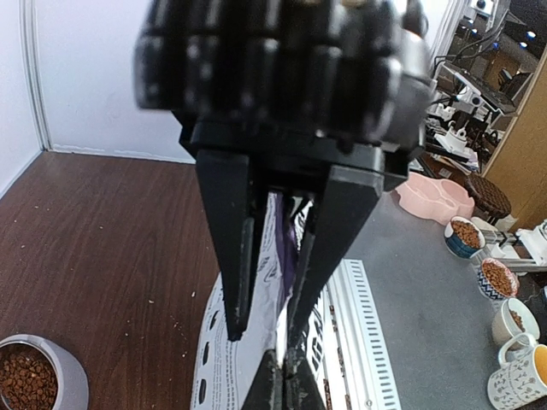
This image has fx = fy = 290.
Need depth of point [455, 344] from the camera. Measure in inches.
Maybe 17.1 inches.
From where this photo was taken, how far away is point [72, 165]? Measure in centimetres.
That's 59.2 centimetres.
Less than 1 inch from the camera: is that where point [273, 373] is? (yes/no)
No.
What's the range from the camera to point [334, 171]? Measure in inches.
Maybe 3.9 inches.
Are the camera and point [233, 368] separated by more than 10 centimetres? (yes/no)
Yes.
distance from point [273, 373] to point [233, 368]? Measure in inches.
Straight line: 3.2 inches.
